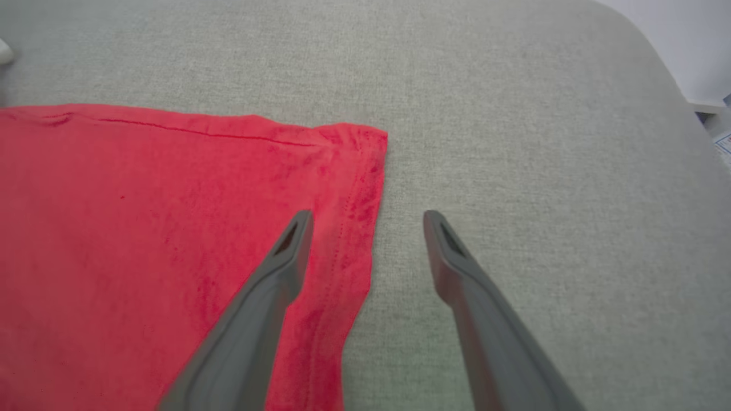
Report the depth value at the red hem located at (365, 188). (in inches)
6.1 inches
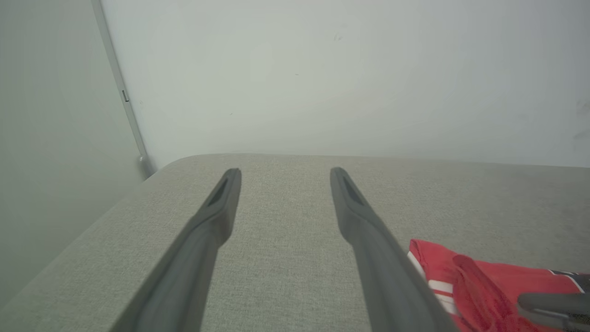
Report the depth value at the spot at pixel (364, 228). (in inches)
2.8 inches
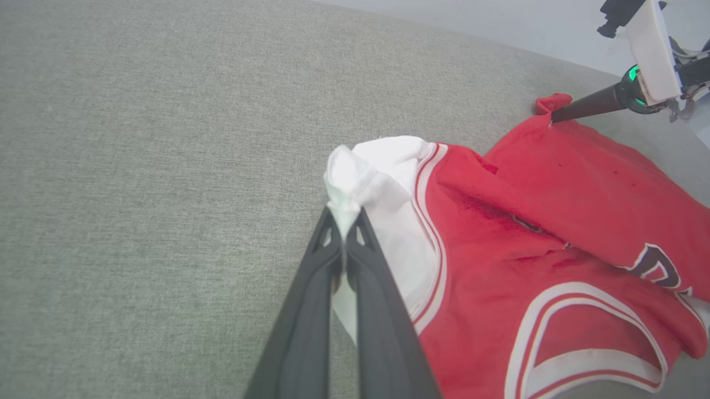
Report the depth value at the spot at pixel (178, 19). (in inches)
10.3 inches
